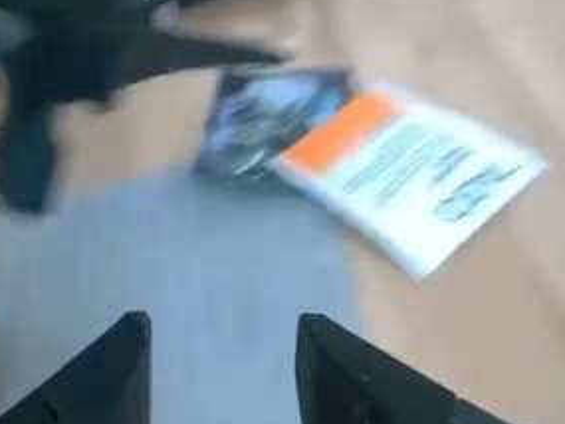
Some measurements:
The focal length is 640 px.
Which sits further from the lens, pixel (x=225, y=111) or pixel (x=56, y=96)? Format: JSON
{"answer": "pixel (x=225, y=111)"}

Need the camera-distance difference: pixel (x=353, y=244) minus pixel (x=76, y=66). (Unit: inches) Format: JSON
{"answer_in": 2.3}

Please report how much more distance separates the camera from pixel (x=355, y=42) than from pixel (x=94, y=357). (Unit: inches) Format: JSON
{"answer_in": 9.9}

